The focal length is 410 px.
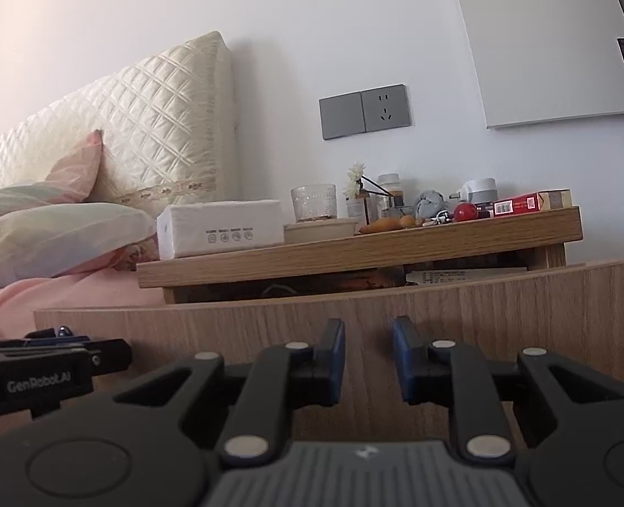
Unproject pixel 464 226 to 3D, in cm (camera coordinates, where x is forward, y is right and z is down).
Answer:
(27.6, 10.6, -1.9)

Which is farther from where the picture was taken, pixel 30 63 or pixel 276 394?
pixel 30 63

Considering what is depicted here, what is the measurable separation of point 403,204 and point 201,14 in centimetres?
68.4

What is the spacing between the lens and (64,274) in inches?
18.57

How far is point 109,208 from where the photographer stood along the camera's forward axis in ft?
1.807

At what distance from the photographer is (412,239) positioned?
29.0 cm

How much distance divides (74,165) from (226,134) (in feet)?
1.097

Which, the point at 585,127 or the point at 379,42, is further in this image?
the point at 379,42

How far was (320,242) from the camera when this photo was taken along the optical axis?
12.42 inches

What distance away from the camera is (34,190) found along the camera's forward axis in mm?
613

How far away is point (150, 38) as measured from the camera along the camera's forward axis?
91.4cm

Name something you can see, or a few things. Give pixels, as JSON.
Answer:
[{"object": "glass cup", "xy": [313, 203]}, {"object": "bowl", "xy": [320, 231]}]

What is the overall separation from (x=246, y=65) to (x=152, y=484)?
0.900 meters

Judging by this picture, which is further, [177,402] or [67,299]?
[67,299]

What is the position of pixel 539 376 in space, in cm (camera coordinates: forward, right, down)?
(7.4, 4.6, 2.7)

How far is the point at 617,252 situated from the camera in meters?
0.608

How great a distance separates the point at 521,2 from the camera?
60.9 cm

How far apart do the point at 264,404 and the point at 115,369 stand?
0.147 m
